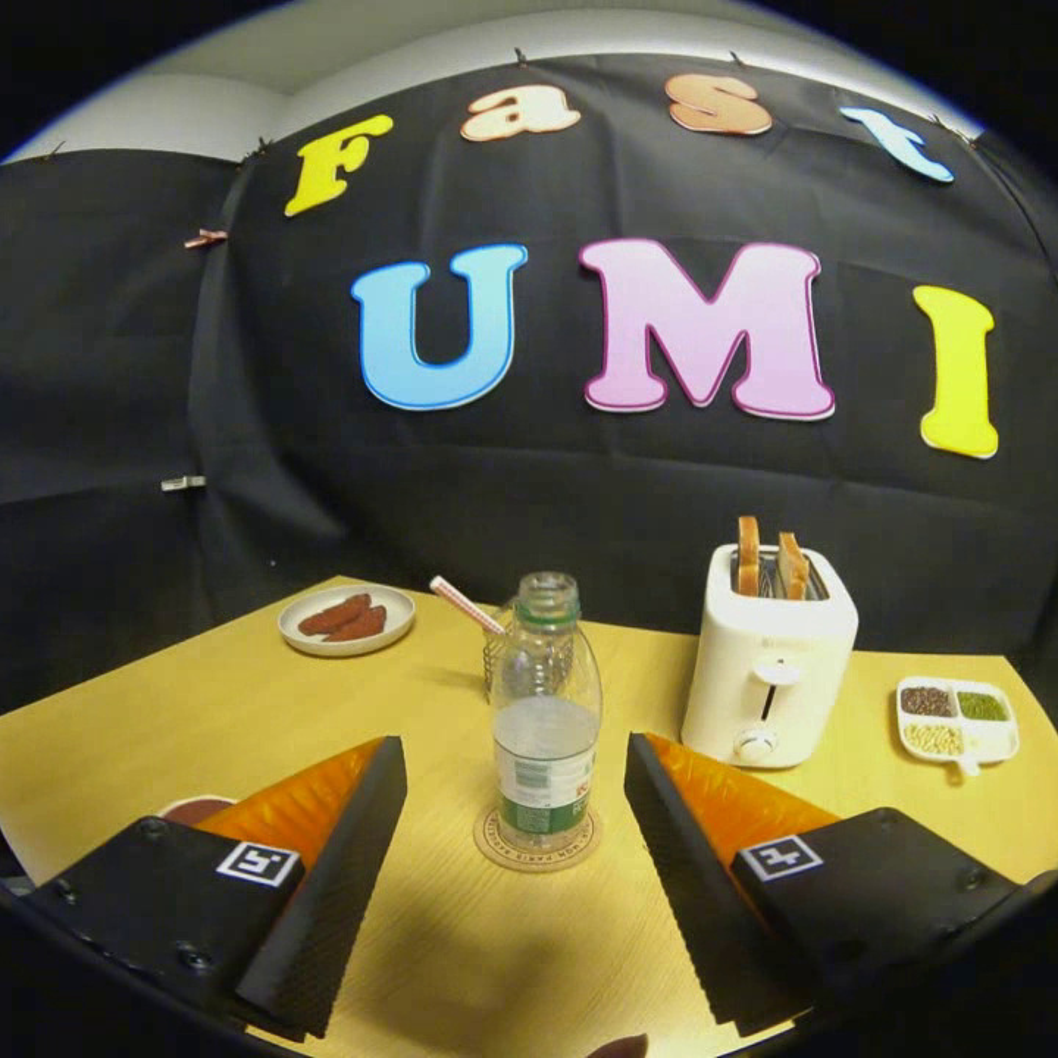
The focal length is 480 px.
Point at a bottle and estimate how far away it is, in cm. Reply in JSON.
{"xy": [547, 688], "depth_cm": 21.5}
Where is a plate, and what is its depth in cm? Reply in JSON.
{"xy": [384, 597], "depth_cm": 73.2}
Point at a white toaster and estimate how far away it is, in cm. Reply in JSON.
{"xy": [776, 641], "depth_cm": 28.9}
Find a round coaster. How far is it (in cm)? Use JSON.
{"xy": [528, 861], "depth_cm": 25.2}
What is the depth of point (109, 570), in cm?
77.6
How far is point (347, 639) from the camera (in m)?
0.594
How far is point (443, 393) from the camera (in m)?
0.733
